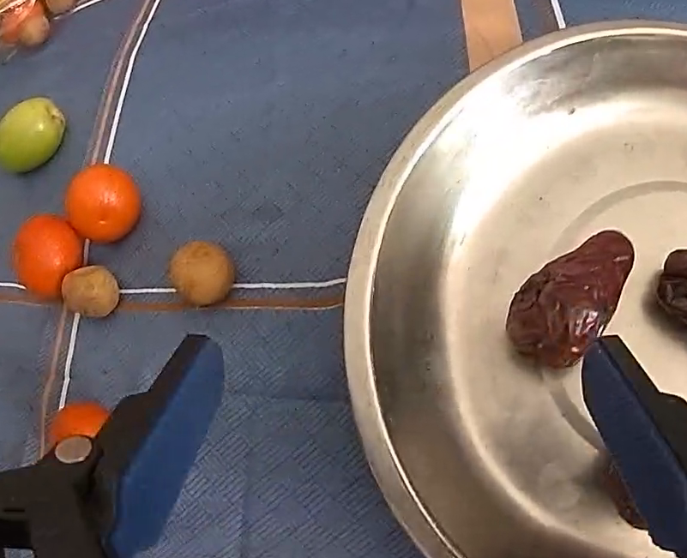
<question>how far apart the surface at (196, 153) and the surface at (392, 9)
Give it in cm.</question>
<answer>Around 12.2 centimetres.</answer>
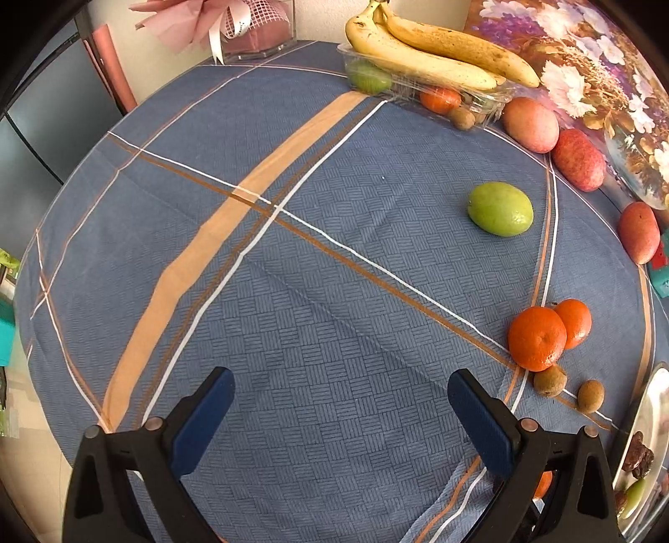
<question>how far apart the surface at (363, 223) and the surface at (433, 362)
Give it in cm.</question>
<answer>Around 9.8 centimetres.</answer>
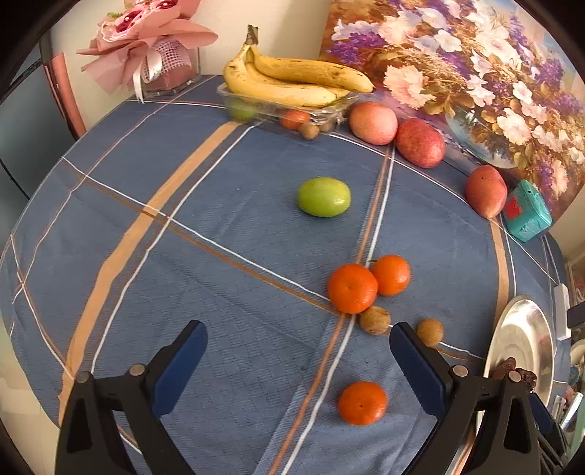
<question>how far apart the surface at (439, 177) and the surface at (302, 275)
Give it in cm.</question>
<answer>Around 27.4 centimetres.</answer>
